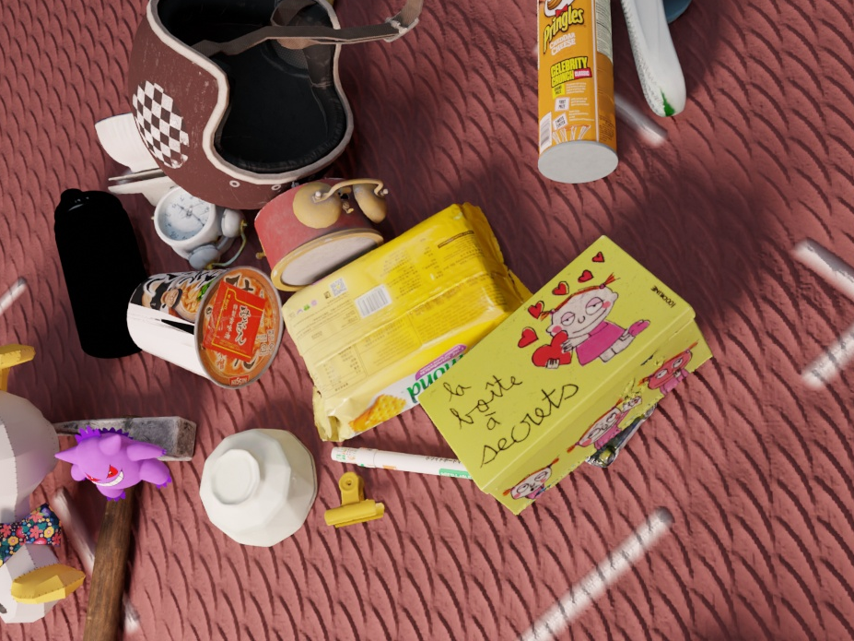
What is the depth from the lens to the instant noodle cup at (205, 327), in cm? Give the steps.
Edges: (126, 325), (283, 325)
Physical size across the line of sight: about 16.2 cm
Size in the image = 283 - 126 = 157 px
Focal length: about 850 px
Depth = focal length * physical size / size in the image = 850 * 16.2 / 157 = 87.7 cm
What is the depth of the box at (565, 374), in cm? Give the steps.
Edges: (463, 463), (669, 286)
Physical size across the line of sight: about 23.1 cm
Size in the image = sqrt((669 - 463)^2 + (463 - 286)^2) = 272 px
Depth = focal length * physical size / size in the image = 850 * 23.1 / 272 = 72.2 cm
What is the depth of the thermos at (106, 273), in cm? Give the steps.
Edges: (79, 188), (119, 357)
Physical size across the line of sight: about 19.6 cm
Size in the image = sqrt((119 - 79)^2 + (357 - 188)^2) = 174 px
Depth = focal length * physical size / size in the image = 850 * 19.6 / 174 = 95.7 cm
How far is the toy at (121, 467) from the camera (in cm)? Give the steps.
Edges: (69, 448), (165, 487)
Physical size across the line of sight: about 10.0 cm
Size in the image = sqrt((165 - 69)^2 + (487 - 448)^2) = 104 px
Depth = focal length * physical size / size in the image = 850 * 10.0 / 104 = 81.7 cm
